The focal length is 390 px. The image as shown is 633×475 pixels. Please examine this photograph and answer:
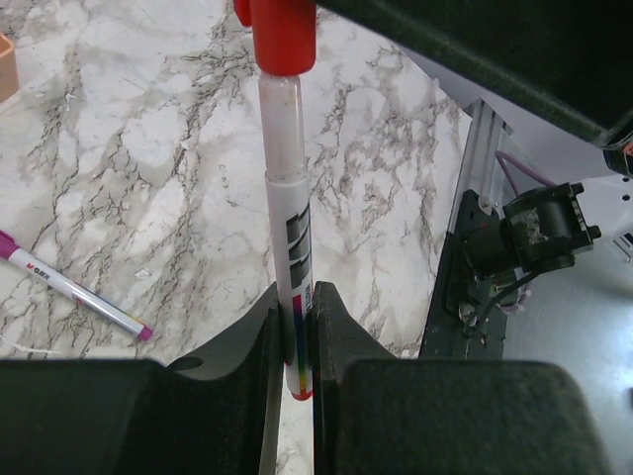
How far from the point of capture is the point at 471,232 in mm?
509

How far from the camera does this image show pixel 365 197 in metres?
0.44

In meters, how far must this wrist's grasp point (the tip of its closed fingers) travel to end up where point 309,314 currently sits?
0.04

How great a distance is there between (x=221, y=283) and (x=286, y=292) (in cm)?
22.6

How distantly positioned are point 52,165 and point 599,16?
322mm

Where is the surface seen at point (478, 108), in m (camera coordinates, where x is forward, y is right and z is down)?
(0.654, 0.268, -0.228)

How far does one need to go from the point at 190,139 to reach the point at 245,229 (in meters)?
0.10

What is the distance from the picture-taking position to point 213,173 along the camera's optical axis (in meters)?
0.35

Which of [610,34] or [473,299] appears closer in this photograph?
[610,34]

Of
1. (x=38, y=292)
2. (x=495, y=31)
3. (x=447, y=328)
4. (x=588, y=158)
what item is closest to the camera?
(x=495, y=31)

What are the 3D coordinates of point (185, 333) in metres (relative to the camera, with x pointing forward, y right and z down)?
(0.292, -0.102, 0.069)

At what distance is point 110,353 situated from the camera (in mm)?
262

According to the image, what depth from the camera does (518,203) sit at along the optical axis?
418 mm

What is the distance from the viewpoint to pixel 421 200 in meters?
0.50

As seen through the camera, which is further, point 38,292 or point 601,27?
point 38,292

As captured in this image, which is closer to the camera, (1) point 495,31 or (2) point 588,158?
(1) point 495,31

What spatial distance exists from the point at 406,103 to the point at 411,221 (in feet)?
0.61

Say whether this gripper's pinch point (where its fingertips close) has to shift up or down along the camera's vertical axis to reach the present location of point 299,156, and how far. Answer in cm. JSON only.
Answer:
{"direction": "up", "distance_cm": 3.6}

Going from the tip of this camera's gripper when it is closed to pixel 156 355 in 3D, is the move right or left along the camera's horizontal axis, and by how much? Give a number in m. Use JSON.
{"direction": "left", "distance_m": 0.110}

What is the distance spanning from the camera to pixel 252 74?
0.41 meters

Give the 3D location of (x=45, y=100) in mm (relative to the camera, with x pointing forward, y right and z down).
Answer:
(290, -208, -107)

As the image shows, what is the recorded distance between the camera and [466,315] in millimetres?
462

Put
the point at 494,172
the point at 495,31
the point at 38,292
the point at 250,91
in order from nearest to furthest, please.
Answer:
the point at 495,31 < the point at 38,292 < the point at 250,91 < the point at 494,172

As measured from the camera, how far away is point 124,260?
0.28m

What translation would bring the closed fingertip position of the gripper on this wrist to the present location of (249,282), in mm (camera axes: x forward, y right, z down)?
(185, -53, 16)

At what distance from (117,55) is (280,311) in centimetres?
32.9

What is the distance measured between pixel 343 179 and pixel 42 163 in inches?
10.87
